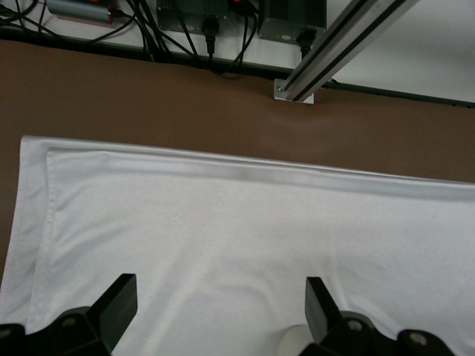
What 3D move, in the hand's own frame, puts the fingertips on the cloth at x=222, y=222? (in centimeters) 2.0 centimeters to the left, 3.6 centimeters down and 32.6 centimeters forward.
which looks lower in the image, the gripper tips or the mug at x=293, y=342 The mug at x=293, y=342.
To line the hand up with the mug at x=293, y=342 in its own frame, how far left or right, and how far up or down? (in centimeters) 9.8 centimeters to the right and 23.0 centimeters down.
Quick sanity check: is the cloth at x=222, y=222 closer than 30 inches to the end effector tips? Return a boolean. True
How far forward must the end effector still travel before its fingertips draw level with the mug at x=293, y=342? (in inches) 11.3 inches.
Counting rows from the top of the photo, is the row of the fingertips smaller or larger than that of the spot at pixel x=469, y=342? Smaller.
